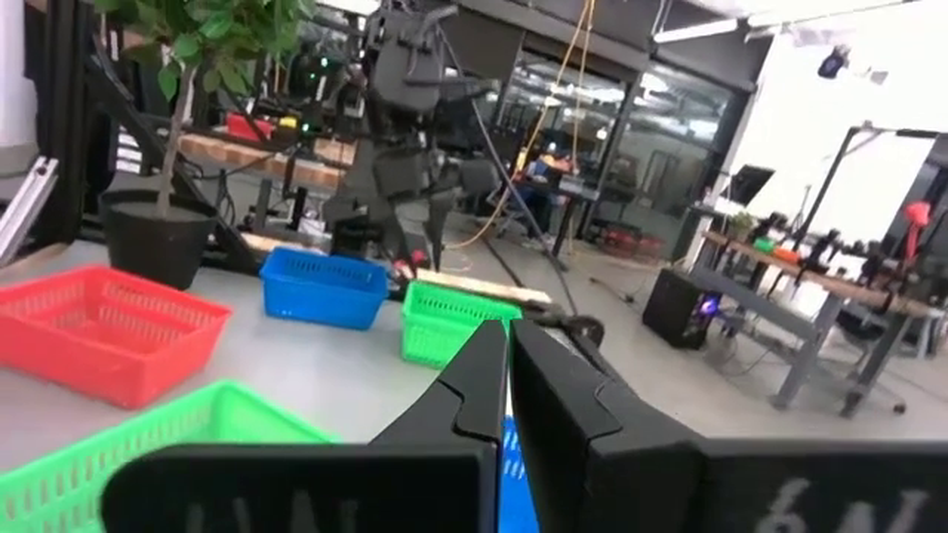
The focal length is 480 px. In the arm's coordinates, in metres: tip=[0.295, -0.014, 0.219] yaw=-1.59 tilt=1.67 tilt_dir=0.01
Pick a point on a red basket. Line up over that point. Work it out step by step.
Red basket: pixel (94, 347)
Where the gripper would land: below the picture
Gap right in the picture ≈ -0.275 m
Gap up in the picture ≈ 0.256 m
Picture right, in the arm's axes = (cos(yaw), sin(yaw)) = (cos(-1.59), sin(-1.59)) = (-0.019, -1.000)
Picture up, in the arm's axes = (-sin(yaw), cos(yaw)) = (1.000, -0.019)
Move = gap right × picture right + gap up × picture up = -0.275 × (-0.019, -1.000) + 0.256 × (1.000, -0.019) = (0.261, 0.270) m
Goal = tip + move = (0.295, -0.014) + (0.261, 0.270) = (0.556, 0.256) m
Length of the move = √(0.261² + 0.270²) = 0.376 m
Lined up to begin with (within 0.02 m)? 0.376 ≥ 0.02, so no
